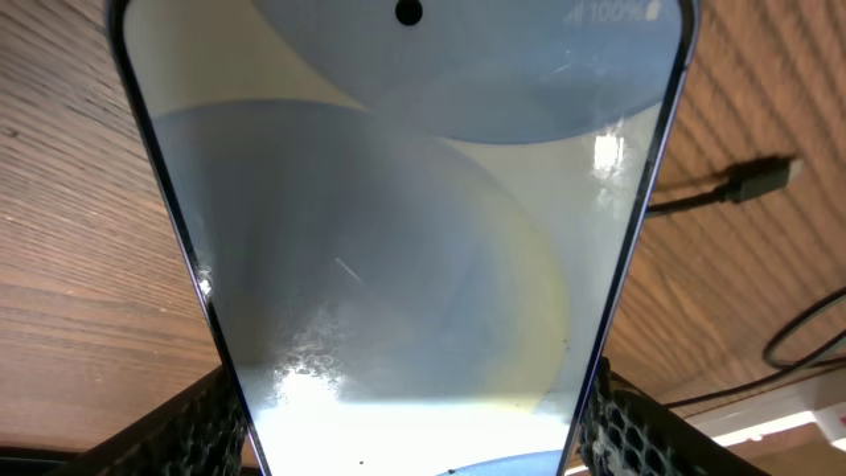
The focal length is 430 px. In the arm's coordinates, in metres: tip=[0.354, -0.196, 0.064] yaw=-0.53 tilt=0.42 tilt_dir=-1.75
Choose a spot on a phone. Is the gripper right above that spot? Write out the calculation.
Phone: pixel (406, 144)
Spot straight below the gripper: (420, 390)
Gap right in the image ≈ -0.001 m
Gap up in the image ≈ 0.056 m
Image right, in the arm's axes = (cos(yaw), sin(yaw)) = (cos(-0.53), sin(-0.53)) = (0.863, -0.506)
Image up, in the arm's axes = (-sin(yaw), cos(yaw)) = (0.506, 0.863)
Move = gap right × image right + gap up × image up = -0.001 × (0.863, -0.506) + 0.056 × (0.506, 0.863) = (0.027, 0.049) m
New position = tip + move = (0.354, -0.196) + (0.027, 0.049) = (0.381, -0.147) m
Distance to move = √(0.027² + 0.049²) = 0.056 m
Lined up (within 0.02 m)? 0.056 ≥ 0.02, so no
